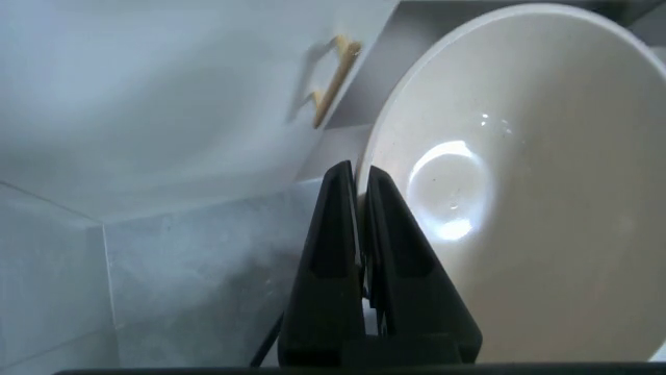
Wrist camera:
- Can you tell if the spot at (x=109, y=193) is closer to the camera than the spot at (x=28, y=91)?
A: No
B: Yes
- A
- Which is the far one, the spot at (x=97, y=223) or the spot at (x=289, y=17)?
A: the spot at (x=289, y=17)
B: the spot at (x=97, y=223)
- B
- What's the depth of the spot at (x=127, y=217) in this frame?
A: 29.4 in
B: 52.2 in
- A
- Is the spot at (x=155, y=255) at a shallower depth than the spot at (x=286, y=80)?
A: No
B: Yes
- A
